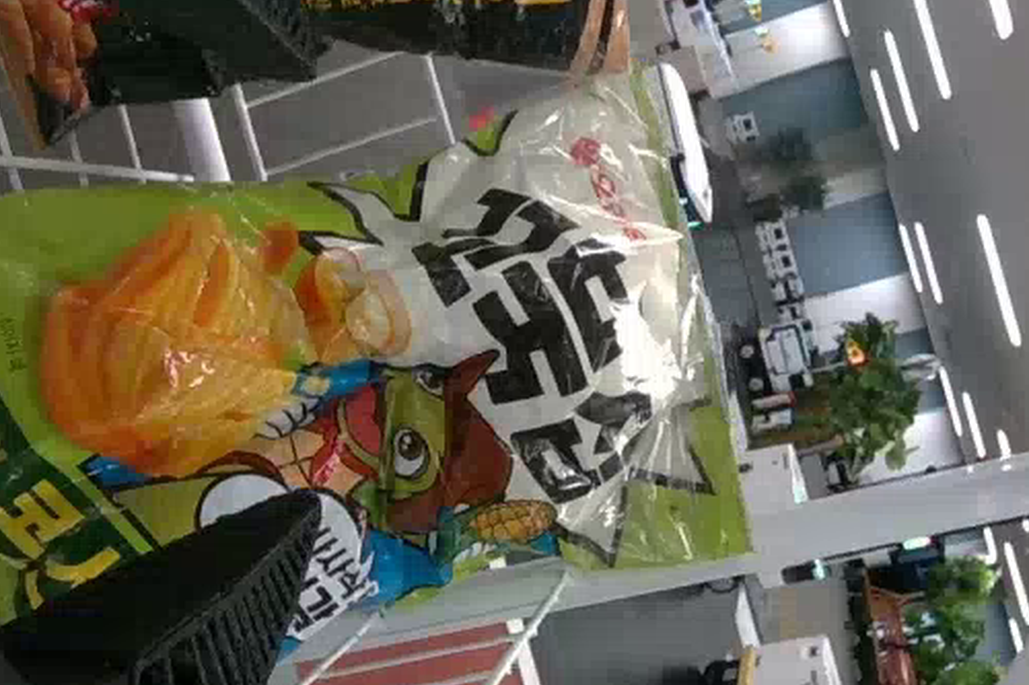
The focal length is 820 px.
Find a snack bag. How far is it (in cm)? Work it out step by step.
Location: (457, 344)
Edge pixels: (284, 183), (366, 603)
Apparent span = √((366 - 284)² + (603 - 183)²) = 428 px
Actual span ≈ 12.1 cm
Distance from the camera = focal length · actual span / apparent span = 820 · 12.1 / 428 = 23.2 cm
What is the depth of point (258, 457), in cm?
20.9
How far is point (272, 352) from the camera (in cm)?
21.0
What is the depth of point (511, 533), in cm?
22.4
